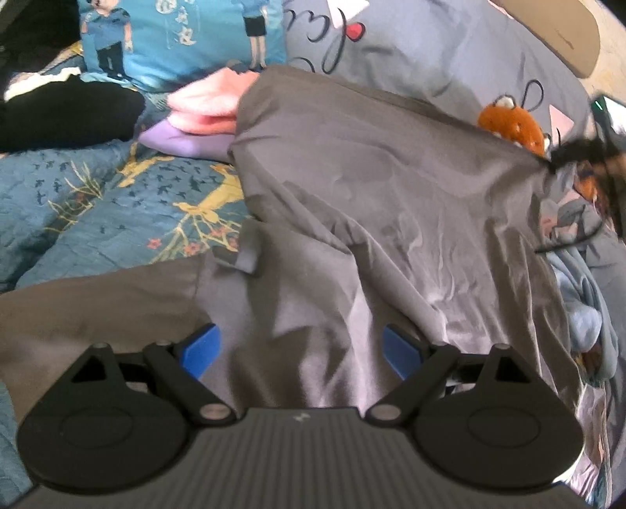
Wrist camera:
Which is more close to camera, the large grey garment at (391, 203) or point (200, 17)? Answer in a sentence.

Comparing the large grey garment at (391, 203) with point (200, 17), the nearer to the camera is the large grey garment at (391, 203).

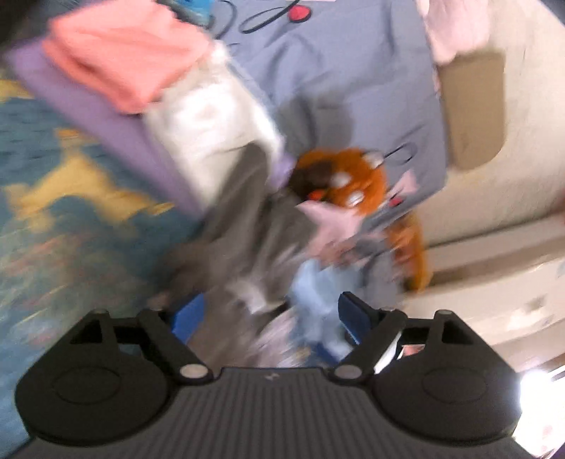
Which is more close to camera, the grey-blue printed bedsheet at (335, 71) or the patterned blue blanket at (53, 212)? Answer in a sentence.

Comparing the grey-blue printed bedsheet at (335, 71) with the patterned blue blanket at (53, 212), the nearer to the camera is the patterned blue blanket.

